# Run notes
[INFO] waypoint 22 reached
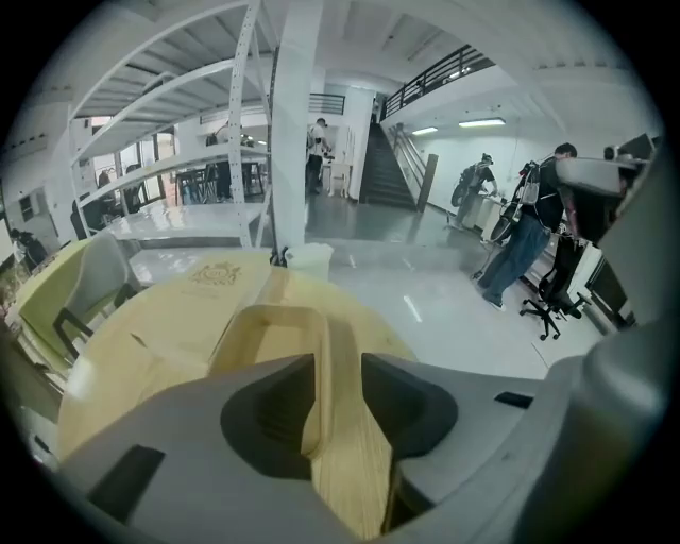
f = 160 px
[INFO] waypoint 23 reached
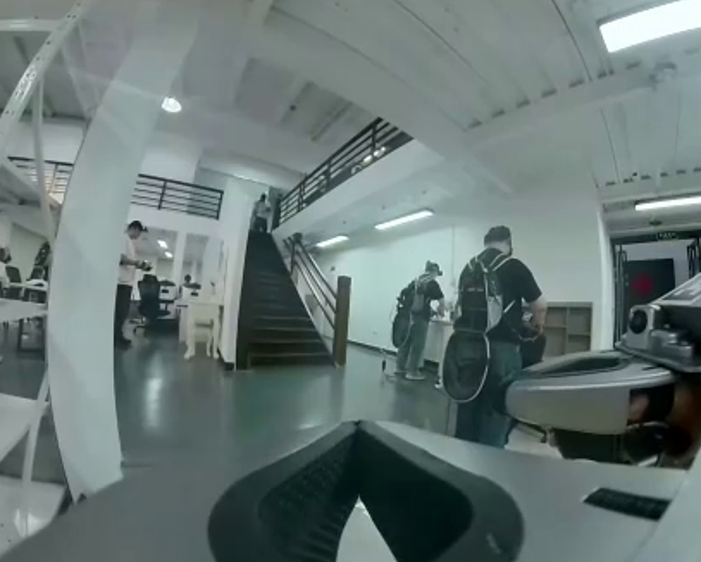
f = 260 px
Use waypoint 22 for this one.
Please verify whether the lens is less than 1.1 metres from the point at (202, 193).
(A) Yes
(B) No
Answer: B
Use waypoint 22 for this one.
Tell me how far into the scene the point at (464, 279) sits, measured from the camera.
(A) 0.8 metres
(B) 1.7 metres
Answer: B
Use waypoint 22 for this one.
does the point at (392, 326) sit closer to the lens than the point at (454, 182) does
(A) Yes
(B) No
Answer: A
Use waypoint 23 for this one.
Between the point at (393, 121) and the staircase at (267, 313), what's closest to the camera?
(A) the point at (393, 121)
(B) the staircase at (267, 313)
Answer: A
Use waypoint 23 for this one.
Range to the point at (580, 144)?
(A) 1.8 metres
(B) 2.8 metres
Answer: A
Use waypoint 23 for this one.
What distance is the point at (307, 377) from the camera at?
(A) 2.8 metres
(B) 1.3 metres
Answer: A
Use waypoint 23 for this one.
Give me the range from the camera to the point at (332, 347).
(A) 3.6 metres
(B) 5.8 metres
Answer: A
